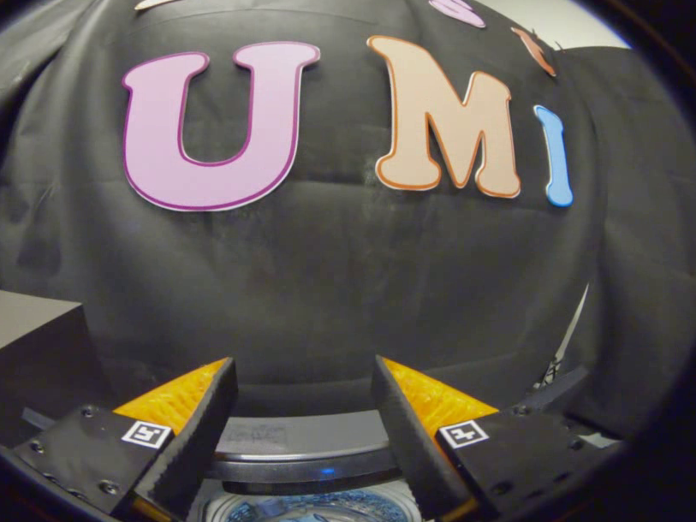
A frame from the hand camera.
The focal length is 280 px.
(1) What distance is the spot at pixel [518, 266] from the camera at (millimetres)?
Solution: approximately 477mm
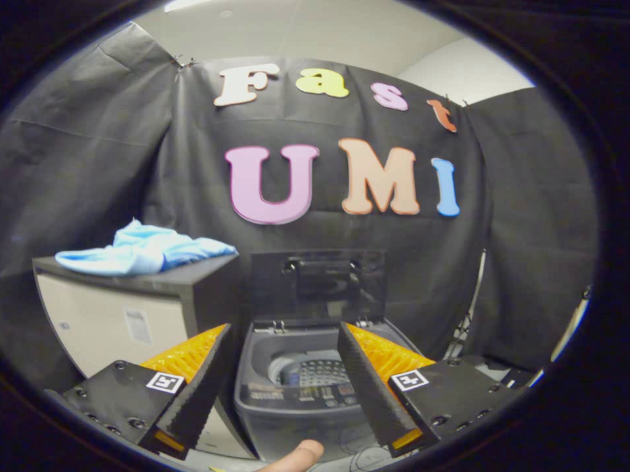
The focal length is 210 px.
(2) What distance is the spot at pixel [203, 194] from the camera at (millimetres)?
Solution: approximately 679mm
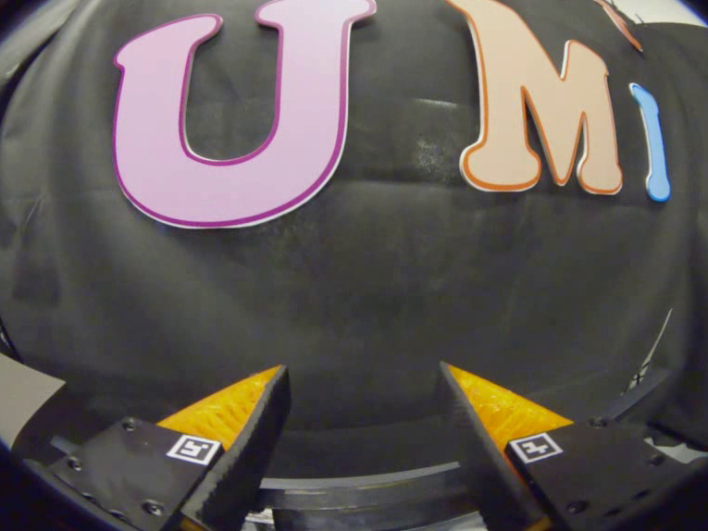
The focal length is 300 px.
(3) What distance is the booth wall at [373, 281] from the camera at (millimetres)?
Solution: approximately 295mm
